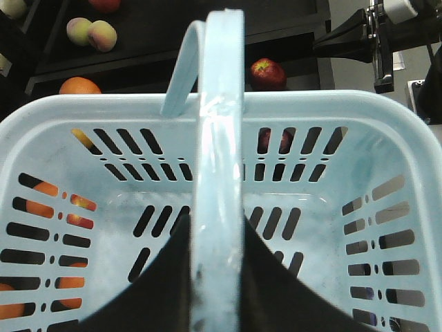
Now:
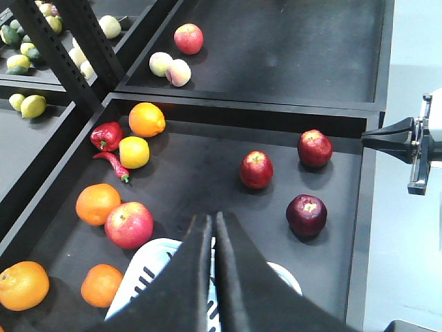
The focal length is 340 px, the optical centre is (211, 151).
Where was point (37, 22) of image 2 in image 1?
out of view
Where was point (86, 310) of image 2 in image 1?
hidden
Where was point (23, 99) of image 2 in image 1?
out of view
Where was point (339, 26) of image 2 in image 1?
out of view
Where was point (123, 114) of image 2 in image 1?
hidden
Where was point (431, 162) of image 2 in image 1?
[394, 54]
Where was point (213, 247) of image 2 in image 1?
moved
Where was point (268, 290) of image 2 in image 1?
on the gripper
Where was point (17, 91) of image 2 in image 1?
out of view
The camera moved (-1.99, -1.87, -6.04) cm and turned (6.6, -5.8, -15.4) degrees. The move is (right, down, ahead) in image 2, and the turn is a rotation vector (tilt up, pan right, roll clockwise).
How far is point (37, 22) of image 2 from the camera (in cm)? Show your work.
Match in image 1: out of view, so can't triangulate
Estimated depth ≈ 77.9 cm
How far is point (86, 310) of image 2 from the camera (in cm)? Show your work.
Match in image 1: hidden, so can't triangulate
Estimated depth ≈ 68.7 cm
